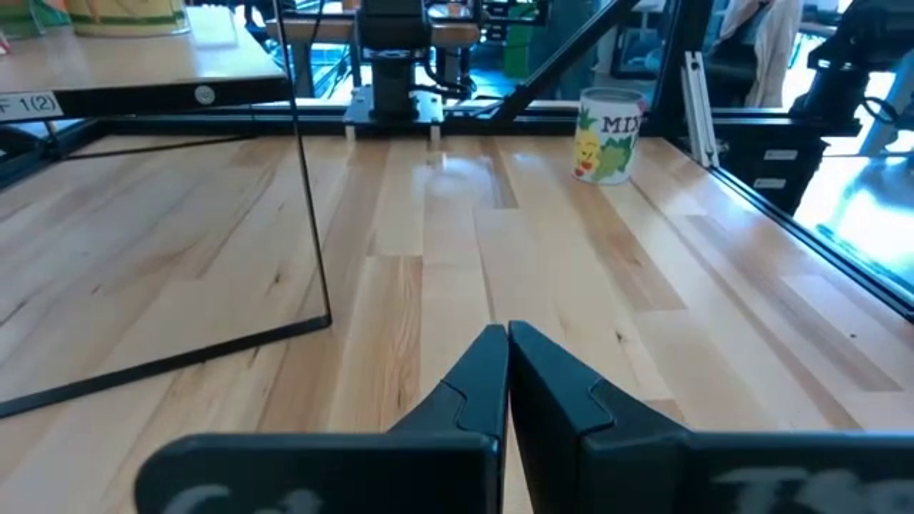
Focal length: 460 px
[request] which is nearer, the small white sticker or the lone can
Tell me briefly.
[reply] the small white sticker
[request] Can you estimate how wide the lone can actually is? Tell me briefly.
[reply] Close to 6.1 cm.
[request] How far back from the lens is the shelf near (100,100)? Answer in a sentence.
[reply] That's 18.0 cm.
